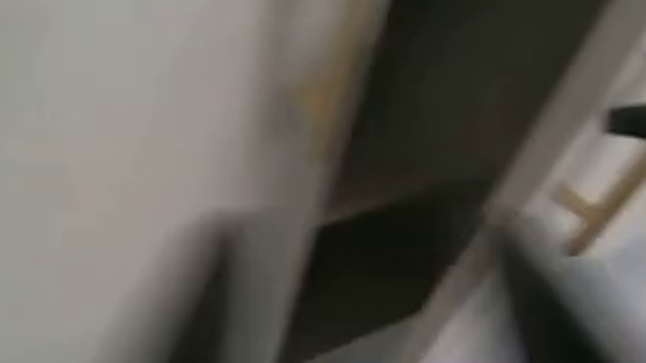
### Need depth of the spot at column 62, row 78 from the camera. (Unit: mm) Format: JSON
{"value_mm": 296}

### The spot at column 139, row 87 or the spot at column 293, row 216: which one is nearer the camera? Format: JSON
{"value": "spot at column 139, row 87"}

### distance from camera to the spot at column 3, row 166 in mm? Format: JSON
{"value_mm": 316}

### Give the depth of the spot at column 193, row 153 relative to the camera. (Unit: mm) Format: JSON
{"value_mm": 379}

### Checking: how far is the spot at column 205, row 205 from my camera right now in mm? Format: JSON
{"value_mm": 419}

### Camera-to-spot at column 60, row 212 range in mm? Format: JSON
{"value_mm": 358}

